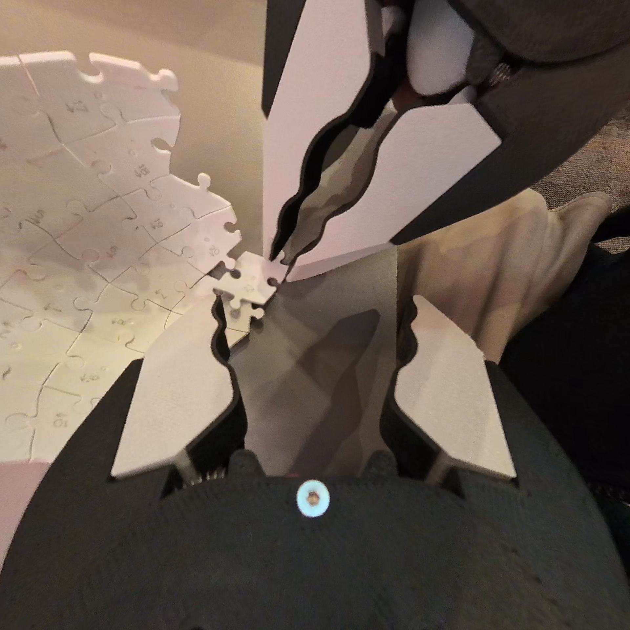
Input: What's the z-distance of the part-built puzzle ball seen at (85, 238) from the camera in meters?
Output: 0.104m, roughly.
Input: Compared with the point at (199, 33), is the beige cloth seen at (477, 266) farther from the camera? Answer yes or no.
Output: yes
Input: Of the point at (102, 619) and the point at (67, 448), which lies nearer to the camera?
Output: Pretty sure it's the point at (102, 619).
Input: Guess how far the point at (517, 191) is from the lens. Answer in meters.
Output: Looks like 0.072m.
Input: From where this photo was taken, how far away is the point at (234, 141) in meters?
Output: About 0.145m.
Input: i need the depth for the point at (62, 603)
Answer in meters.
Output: It's 0.041m away.
